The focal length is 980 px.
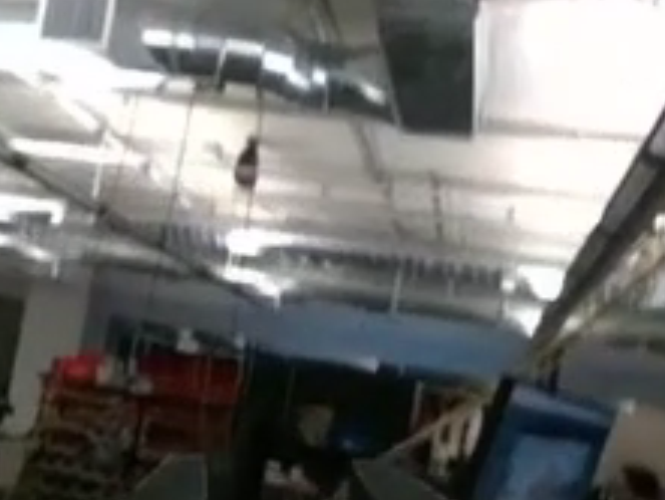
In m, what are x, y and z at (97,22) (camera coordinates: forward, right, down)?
(3.941, -0.961, -0.921)

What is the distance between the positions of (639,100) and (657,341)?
1.636 meters

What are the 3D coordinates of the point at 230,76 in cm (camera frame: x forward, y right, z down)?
(407.7, -43.6, -71.1)

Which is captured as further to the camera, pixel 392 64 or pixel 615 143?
pixel 615 143

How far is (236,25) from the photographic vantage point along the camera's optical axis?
400.0 cm

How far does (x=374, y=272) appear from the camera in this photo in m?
5.559

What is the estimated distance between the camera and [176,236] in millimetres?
5527

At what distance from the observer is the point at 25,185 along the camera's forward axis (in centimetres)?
544.9

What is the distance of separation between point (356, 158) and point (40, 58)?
6.466 ft

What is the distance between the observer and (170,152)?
18.100 feet

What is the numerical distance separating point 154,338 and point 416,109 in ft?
7.375

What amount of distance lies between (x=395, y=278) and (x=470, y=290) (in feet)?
1.374

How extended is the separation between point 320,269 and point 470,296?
0.845 meters

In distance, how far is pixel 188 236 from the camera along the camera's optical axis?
5.535 metres

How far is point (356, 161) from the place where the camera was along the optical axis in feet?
18.033

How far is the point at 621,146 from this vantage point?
481.9cm

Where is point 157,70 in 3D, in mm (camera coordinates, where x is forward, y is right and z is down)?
(4049, -734, -740)

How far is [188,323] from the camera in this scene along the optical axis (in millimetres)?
5497

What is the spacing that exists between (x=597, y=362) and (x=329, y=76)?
93.52 inches
